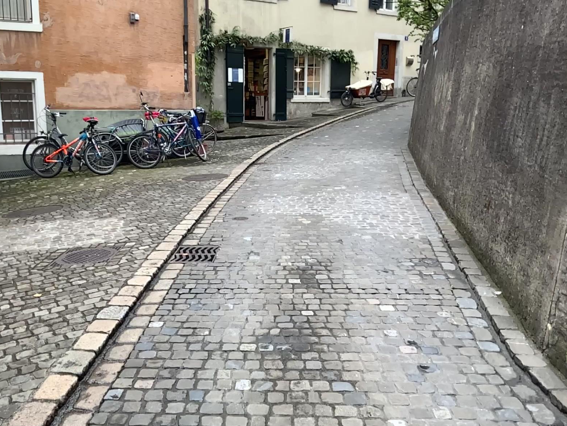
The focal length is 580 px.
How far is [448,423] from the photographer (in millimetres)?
2548

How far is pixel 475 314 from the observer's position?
11.9 ft

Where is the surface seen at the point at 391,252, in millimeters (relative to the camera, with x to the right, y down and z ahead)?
(903, 330, 4913)

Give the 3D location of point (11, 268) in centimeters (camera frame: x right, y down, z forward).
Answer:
(-228, 47, 472)

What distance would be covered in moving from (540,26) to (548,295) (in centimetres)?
179

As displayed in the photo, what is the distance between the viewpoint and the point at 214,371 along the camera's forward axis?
2.96 meters

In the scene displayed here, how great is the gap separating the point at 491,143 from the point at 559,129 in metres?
1.46

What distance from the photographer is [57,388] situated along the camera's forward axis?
8.88ft

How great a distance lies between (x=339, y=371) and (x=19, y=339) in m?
1.84

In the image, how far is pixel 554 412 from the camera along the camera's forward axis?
2641mm

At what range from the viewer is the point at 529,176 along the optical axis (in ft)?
12.1

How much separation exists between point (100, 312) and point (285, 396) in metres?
1.50

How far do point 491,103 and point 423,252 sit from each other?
1.36 meters

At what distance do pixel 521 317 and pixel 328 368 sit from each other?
4.25 ft

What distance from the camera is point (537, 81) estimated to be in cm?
375

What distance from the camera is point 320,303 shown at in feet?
12.6

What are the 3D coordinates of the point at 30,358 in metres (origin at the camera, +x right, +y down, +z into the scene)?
(-1.35, 0.78, 3.02)

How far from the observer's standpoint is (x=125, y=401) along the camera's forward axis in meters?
2.68
